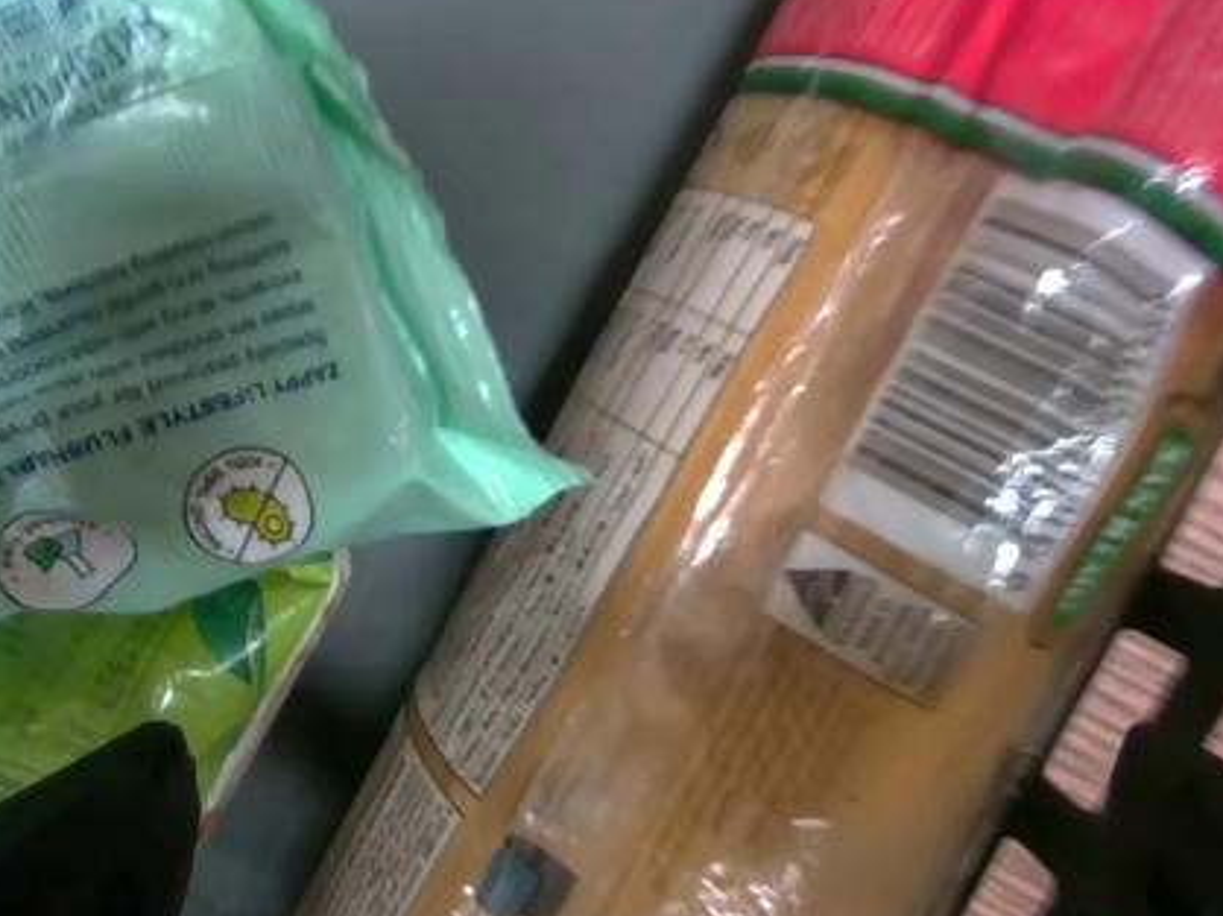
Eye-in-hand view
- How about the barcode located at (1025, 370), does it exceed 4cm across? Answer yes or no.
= no
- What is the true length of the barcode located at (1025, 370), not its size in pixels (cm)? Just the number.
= 3.9
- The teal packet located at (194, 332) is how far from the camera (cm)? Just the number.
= 9.0
